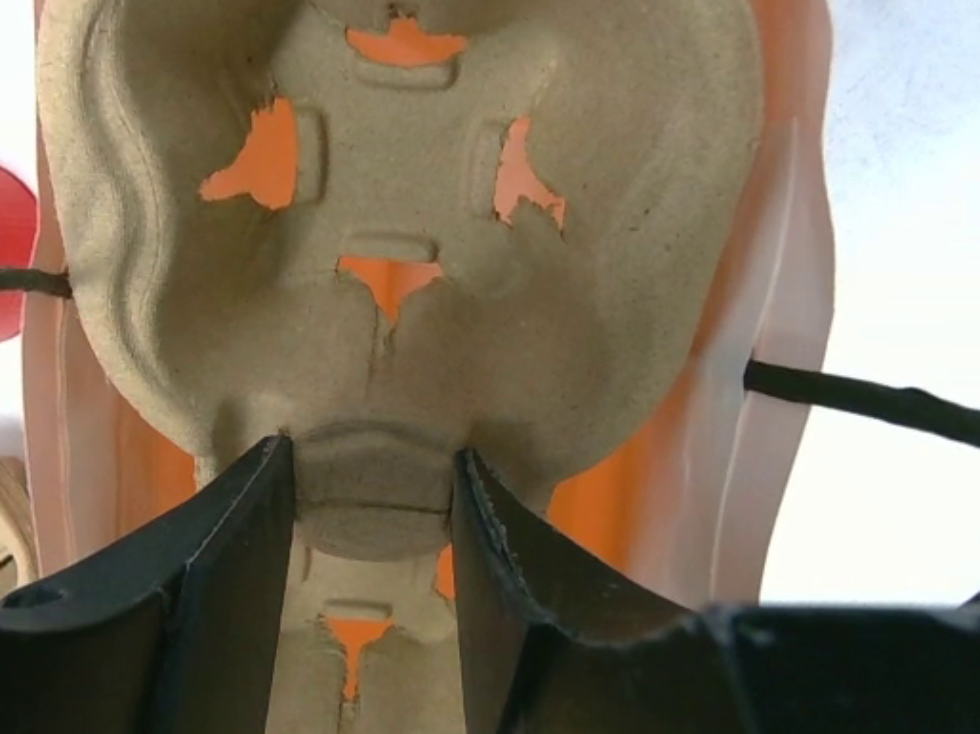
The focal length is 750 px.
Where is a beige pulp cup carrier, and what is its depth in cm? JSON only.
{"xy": [384, 193], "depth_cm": 15.4}
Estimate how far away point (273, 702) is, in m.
0.19
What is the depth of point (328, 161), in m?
0.15
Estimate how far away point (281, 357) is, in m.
0.15
